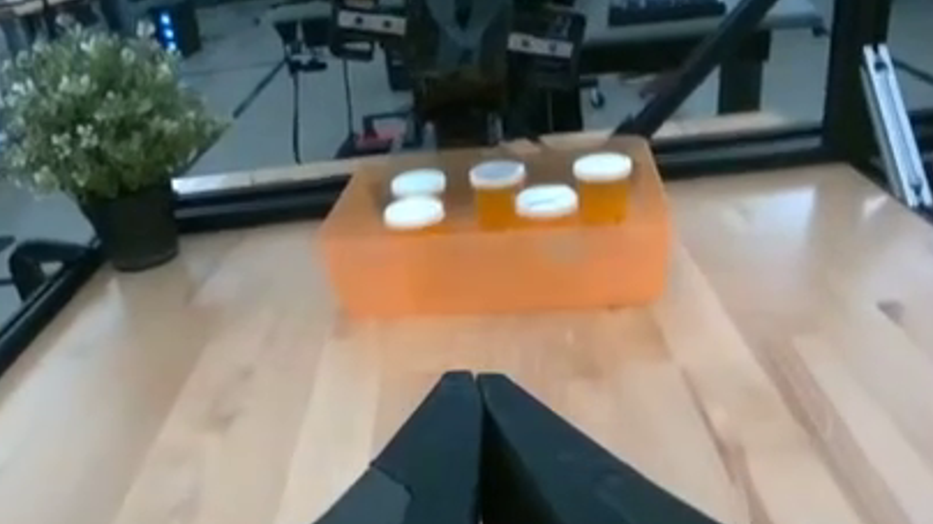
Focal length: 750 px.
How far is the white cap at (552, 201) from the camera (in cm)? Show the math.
Physical span: about 4.3 cm
Edge pixels: (516, 201), (576, 201)
Span in the image = 576 - 516 = 60 px
Depth = focal length * physical span / span in the image = 750 * 4.3 / 60 = 53.8 cm
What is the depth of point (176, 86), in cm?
63.7
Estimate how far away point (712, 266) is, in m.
0.563
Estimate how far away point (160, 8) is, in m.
4.543
